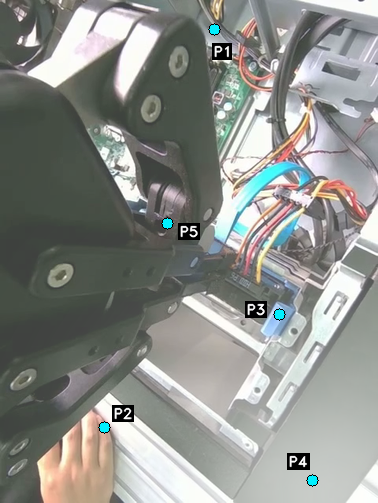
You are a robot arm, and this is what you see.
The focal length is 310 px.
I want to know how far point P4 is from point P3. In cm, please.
7.2
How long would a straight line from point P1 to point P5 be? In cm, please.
30.9
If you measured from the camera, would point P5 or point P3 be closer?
point P5
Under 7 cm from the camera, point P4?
Nope.
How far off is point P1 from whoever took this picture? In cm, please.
32.2
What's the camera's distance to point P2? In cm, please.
39.1
